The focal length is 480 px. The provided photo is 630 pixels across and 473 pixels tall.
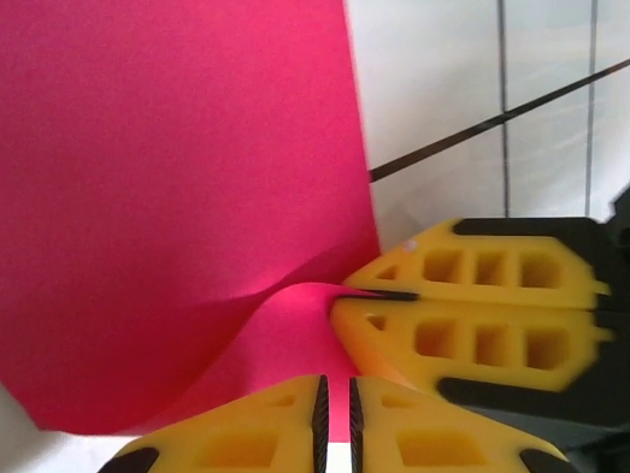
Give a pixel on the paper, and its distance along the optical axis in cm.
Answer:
(155, 149), 9.5 cm

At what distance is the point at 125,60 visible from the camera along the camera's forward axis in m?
0.088

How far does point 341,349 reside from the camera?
137 millimetres

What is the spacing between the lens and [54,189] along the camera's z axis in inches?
3.32

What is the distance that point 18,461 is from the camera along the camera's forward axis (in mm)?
89

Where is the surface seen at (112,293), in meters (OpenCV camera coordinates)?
(-0.039, 0.011, 0.095)

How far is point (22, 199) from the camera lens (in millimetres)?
81

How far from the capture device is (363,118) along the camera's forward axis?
0.439 feet

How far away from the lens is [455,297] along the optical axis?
0.119 m

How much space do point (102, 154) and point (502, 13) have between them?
0.156 m

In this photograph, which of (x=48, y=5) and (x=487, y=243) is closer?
(x=48, y=5)

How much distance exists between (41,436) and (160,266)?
0.037 m

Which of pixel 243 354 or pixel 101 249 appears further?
pixel 243 354

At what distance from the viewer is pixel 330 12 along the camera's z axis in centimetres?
11.7

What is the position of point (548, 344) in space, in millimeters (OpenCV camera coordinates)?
(56, 26, 111)

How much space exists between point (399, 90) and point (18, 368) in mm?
117

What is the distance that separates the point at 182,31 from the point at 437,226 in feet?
0.268

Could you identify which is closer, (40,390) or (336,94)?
(40,390)
